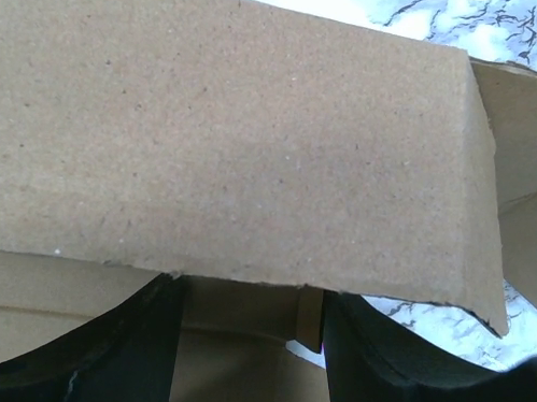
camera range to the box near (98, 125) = 0.084 m.
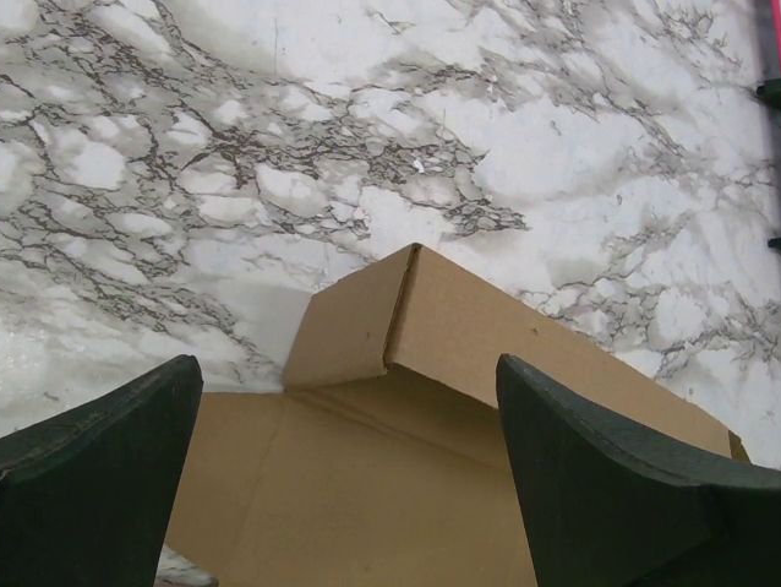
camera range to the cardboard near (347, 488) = 0.271 m.
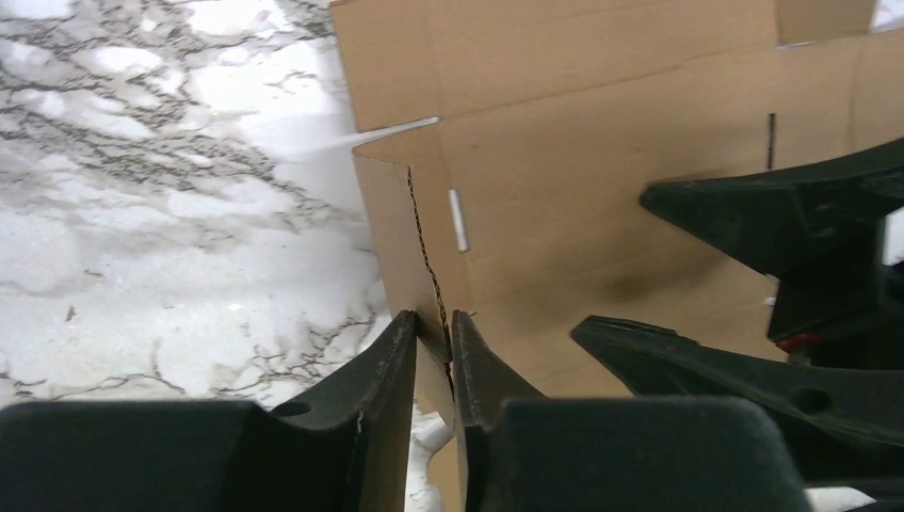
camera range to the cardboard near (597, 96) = 0.214 m.
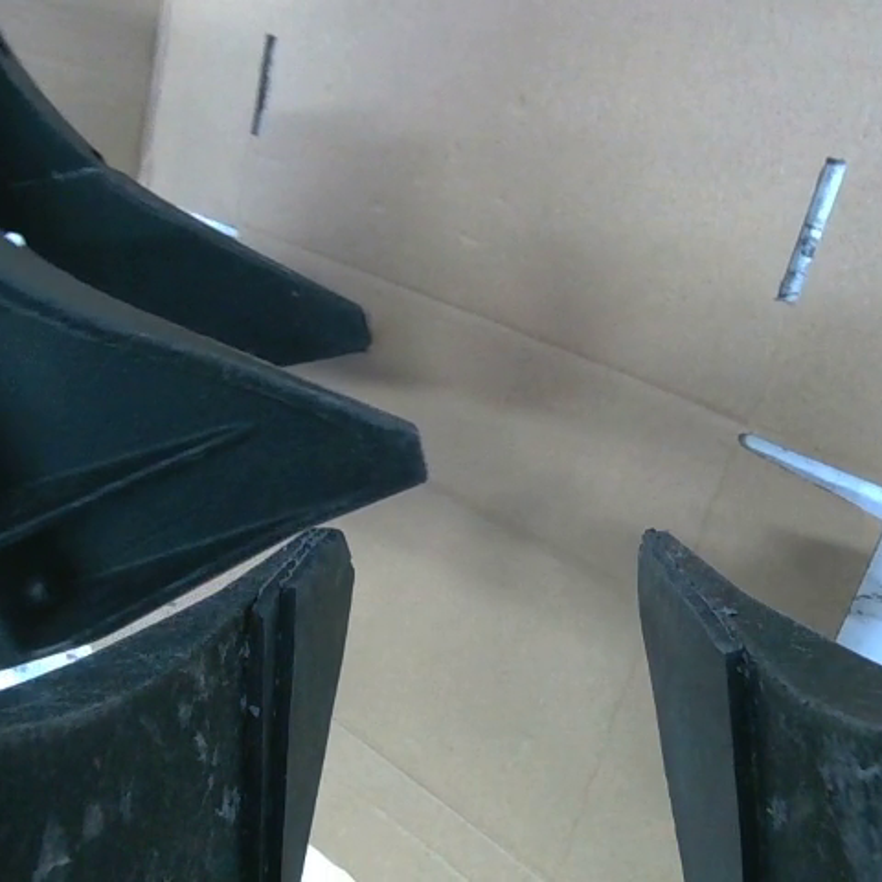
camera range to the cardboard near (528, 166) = 0.203 m.
